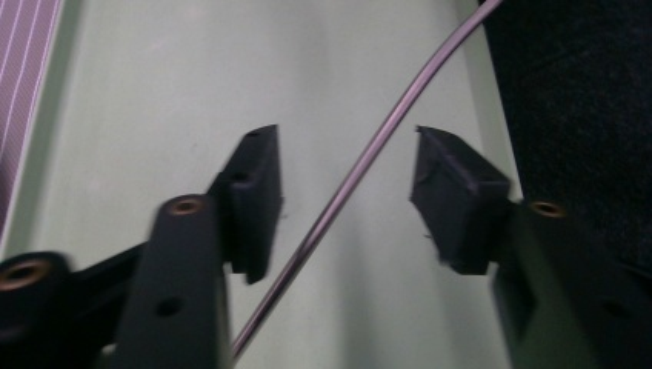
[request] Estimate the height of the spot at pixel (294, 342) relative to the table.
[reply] 0.0 centimetres
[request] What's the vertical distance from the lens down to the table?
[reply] 17.6 centimetres
